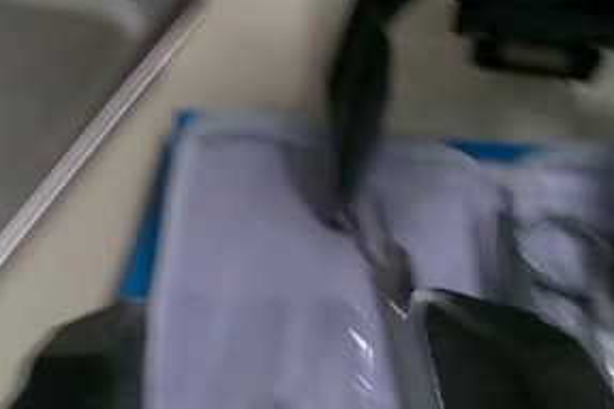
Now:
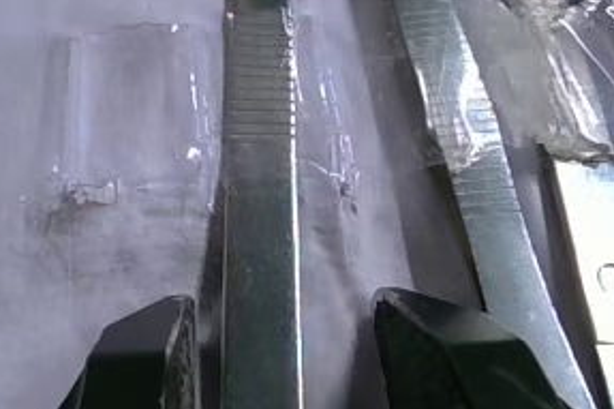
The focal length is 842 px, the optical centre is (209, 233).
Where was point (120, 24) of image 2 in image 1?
[325, 297]
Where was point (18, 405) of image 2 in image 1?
out of view
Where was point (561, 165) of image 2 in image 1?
out of view
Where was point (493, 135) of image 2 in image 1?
out of view
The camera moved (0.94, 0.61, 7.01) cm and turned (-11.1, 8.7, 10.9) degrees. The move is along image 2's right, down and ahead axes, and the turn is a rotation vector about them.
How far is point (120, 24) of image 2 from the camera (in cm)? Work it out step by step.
Same point in image 1: (325, 297)
Lens distortion: small
Without the rotation = (325, 297) rotated by (11.1, -8.7, -10.9) degrees = (192, 123)
Parallax in y = 123 - 24 = 99 px
Pixels from centre = 123 - 233 = -110 px
Depth = (focal length * move down - pixels from centre * move ahead) / parallax = (842 * 0.61 - (-110) * 7.01) / 99 = (513.62 - (-771.1)) / 99 = 1284.72 / 99 = 13.0 cm
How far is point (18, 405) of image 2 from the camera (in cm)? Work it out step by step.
Same point in image 1: out of view, so can't triangulate
Depth: about 9.8 cm
